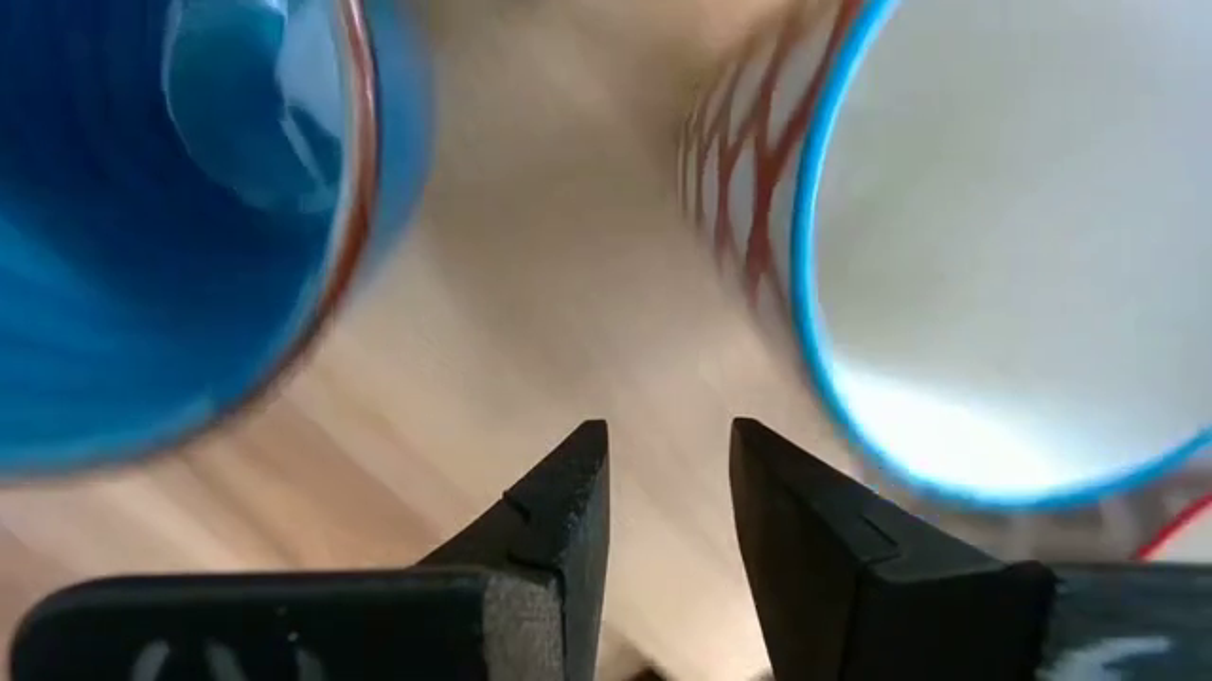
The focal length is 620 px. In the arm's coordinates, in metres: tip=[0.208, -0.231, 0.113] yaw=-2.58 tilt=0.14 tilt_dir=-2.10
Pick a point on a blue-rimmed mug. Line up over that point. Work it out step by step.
Blue-rimmed mug: pixel (944, 161)
Where the gripper would land: (620, 329)
Offset right in the picture: about 0.026 m
Offset up in the picture: about 0.050 m
Picture right, in the arm's axes = (cos(yaw), sin(yaw)) = (cos(-2.58), sin(-2.58)) = (-0.846, -0.533)
Picture up, in the arm's axes = (-sin(yaw), cos(yaw)) = (0.533, -0.846)
Move = offset right * picture right + offset up * picture up = 0.026 * (-0.846, -0.533) + 0.050 * (0.533, -0.846) = (0.005, -0.056) m
New position = tip + move = (0.208, -0.231) + (0.005, -0.056) = (0.213, -0.287) m
Length of the move = sqrt(0.005^2 + (-0.056)^2) = 0.056 m
Lined up already (within 0.02 m)? 0.056 >= 0.02, so no
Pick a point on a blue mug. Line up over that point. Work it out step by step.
Blue mug: pixel (216, 122)
Where the gripper would land: (620, 329)
Offset right in the picture: about -0.101 m
Offset up in the picture: about 0.058 m
Picture right, in the arm's axes = (cos(yaw), sin(yaw)) = (cos(-2.58), sin(-2.58)) = (-0.846, -0.533)
Picture up, in the arm's axes = (-sin(yaw), cos(yaw)) = (0.533, -0.846)
Move = offset right * picture right + offset up * picture up = -0.101 * (-0.846, -0.533) + 0.058 * (0.533, -0.846) = (0.116, 0.005) m
New position = tip + move = (0.208, -0.231) + (0.116, 0.005) = (0.324, -0.226) m
Length of the move = sqrt(0.116^2 + 0.005^2) = 0.116 m
Lined up already (within 0.02 m)? 0.116 >= 0.02, so no
